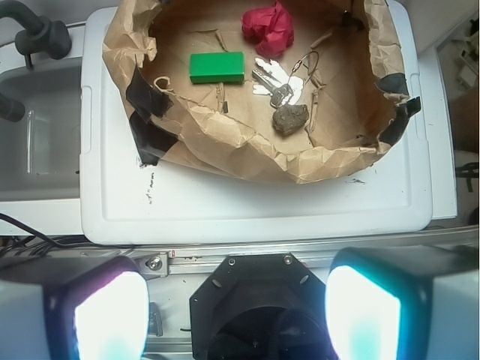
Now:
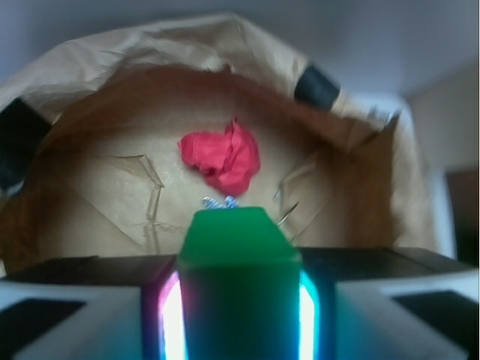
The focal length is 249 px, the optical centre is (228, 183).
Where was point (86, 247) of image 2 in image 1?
[179, 89]
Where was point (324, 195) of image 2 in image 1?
[340, 63]
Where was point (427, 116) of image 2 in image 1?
[420, 15]
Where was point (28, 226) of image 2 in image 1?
[144, 73]
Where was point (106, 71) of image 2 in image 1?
out of view
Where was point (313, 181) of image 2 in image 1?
[332, 53]
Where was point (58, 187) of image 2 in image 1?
[163, 51]
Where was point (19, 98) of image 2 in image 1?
out of view
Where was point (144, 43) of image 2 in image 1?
out of view
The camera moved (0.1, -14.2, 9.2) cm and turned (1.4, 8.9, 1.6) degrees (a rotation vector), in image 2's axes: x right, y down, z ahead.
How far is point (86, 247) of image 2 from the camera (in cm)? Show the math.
In image 1: (179, 89)
Lens distortion: small
Corrected for the turn = (179, 89) rotated by (-1.4, -8.9, -1.6) degrees = (135, 94)
Parallax in y = 94 − 247 = -153 px
Pixels from centre = 94 − 183 = -89 px
Depth = (focal length × move down − pixels from centre × move ahead) ÷ parallax = (249 × (-14.2) − (-89) × 9.2) ÷ (-153) = (-3535.8 − (-818.8)) ÷ (-153) = -2717 ÷ (-153) = 17.8 cm
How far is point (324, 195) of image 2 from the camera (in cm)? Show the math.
In image 1: (340, 63)
Lens distortion: small
Corrected for the turn = (340, 63) rotated by (-1.4, -8.9, -1.6) degrees = (292, 74)
Parallax in y = 74 − 195 = -121 px
Pixels from centre = 74 − 183 = -109 px
Depth = (focal length × move down − pixels from centre × move ahead) ÷ parallax = (249 × (-14.2) − (-109) × 9.2) ÷ (-121) = (-3535.8 − (-1002.8)) ÷ (-121) = -2533 ÷ (-121) = 20.9 cm
